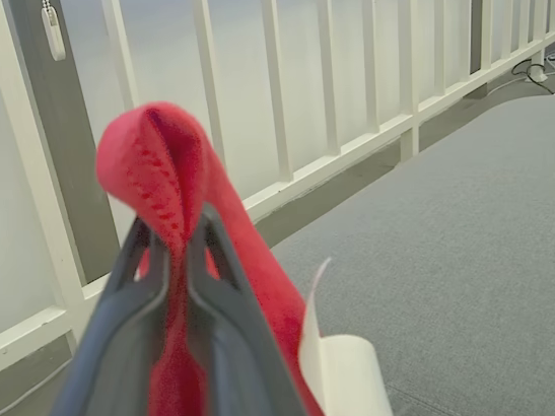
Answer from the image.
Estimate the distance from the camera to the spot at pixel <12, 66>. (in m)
0.576m
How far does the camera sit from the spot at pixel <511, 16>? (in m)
1.967m
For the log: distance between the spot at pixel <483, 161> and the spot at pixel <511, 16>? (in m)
1.321m
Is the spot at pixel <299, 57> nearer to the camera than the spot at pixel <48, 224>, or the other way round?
the spot at pixel <48, 224>
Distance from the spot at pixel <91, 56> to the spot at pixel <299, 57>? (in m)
0.594m
